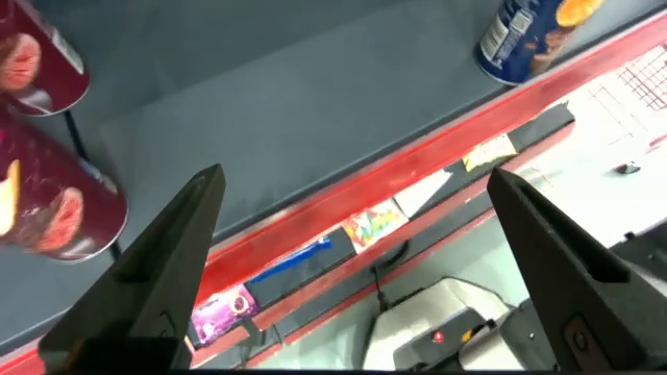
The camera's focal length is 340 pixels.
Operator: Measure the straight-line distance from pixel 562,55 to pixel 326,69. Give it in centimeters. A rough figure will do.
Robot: Pixel 326,69 lies at a distance from pixel 562,55 of about 23 centimeters.
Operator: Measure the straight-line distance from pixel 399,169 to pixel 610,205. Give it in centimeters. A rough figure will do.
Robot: Pixel 610,205 lies at a distance from pixel 399,169 of about 139 centimeters.
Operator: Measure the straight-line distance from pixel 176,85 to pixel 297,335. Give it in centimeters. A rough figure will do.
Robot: Pixel 297,335 lies at a distance from pixel 176,85 of about 89 centimeters.
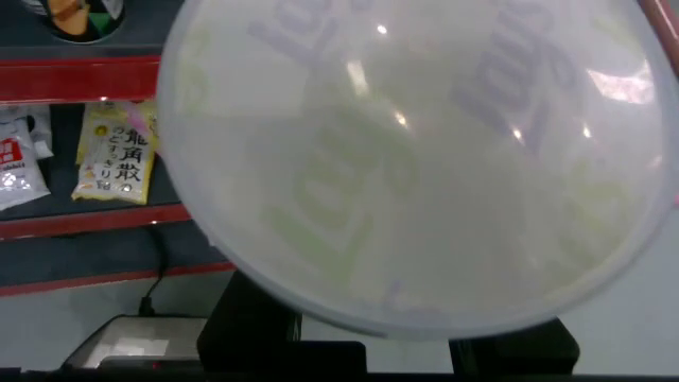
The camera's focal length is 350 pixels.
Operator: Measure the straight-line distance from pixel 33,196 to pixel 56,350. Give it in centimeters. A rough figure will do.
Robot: Pixel 56,350 lies at a distance from pixel 33,196 of about 63 centimeters.
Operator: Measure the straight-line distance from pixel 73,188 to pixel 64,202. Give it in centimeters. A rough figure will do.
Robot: Pixel 64,202 lies at a distance from pixel 73,188 of about 3 centimeters.
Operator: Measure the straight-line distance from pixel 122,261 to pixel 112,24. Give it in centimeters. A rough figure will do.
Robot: Pixel 112,24 lies at a distance from pixel 122,261 of about 91 centimeters.
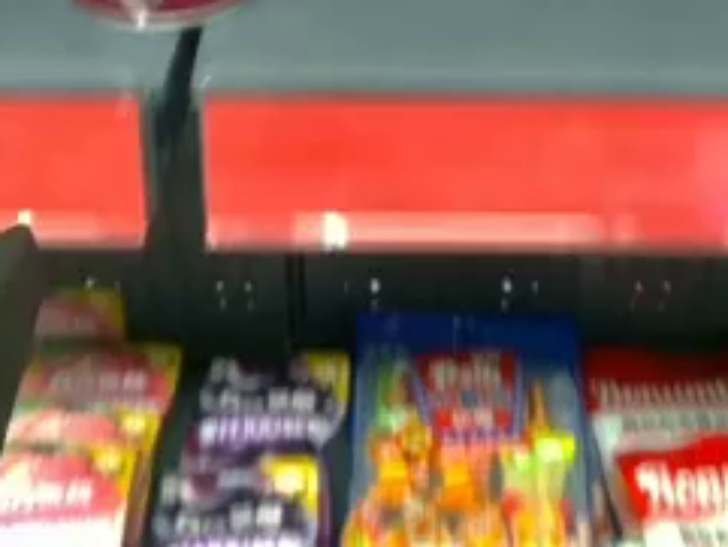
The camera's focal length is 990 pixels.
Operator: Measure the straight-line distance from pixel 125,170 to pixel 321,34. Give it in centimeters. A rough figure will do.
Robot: Pixel 321,34 lies at a distance from pixel 125,170 of about 7 centimeters.
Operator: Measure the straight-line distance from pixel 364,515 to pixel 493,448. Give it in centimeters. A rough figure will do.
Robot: Pixel 493,448 lies at a distance from pixel 364,515 of about 10 centimeters.
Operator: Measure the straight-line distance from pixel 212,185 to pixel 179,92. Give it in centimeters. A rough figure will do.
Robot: Pixel 179,92 lies at a distance from pixel 212,185 of about 4 centimeters.
